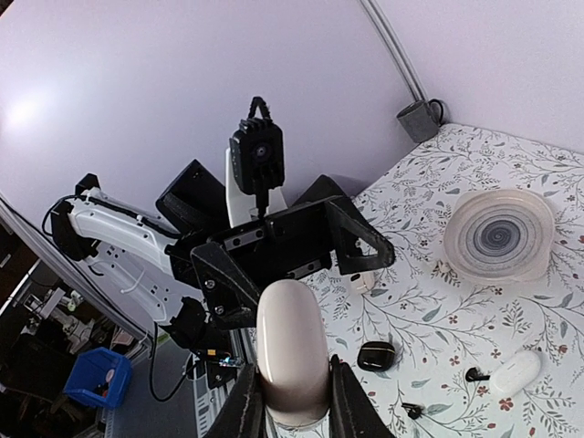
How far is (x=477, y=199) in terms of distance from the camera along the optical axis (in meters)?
0.473

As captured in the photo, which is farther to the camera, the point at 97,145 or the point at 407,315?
the point at 97,145

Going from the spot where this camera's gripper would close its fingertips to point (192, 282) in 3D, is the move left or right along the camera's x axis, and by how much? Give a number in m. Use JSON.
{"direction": "left", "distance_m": 0.123}

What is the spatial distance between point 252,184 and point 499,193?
1.447 feet

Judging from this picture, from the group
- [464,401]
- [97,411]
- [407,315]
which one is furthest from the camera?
[97,411]

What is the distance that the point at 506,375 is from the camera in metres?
0.256

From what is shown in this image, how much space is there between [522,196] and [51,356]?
245.9cm

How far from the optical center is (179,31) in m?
0.565

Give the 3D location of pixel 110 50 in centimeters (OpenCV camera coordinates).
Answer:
(-40.0, -36.6, 53.4)

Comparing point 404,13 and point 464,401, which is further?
point 404,13

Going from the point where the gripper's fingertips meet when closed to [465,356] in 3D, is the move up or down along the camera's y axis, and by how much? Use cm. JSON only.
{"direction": "down", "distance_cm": 12.4}

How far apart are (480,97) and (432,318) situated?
497 mm

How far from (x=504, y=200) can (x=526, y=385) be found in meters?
0.307

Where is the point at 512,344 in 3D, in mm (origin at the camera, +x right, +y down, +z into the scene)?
(269, 156, 294)

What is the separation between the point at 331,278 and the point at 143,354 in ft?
2.006

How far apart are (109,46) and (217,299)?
0.642m

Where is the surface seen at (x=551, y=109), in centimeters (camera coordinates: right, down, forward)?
(47.1, -19.7, 40.6)

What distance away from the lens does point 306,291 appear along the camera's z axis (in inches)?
3.98

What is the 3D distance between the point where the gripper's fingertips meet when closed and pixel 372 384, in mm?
352

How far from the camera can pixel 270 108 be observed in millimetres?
687

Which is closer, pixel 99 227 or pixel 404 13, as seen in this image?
pixel 99 227

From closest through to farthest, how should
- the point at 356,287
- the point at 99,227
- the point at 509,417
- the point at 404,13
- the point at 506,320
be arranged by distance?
1. the point at 509,417
2. the point at 506,320
3. the point at 99,227
4. the point at 356,287
5. the point at 404,13

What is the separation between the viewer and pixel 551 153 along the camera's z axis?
17.42 inches

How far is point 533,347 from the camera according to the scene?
272 mm

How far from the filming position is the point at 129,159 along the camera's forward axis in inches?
24.98

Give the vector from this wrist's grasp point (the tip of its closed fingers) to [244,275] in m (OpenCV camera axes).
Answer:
(-0.031, -0.018, 0.091)

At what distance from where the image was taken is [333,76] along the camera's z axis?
699mm
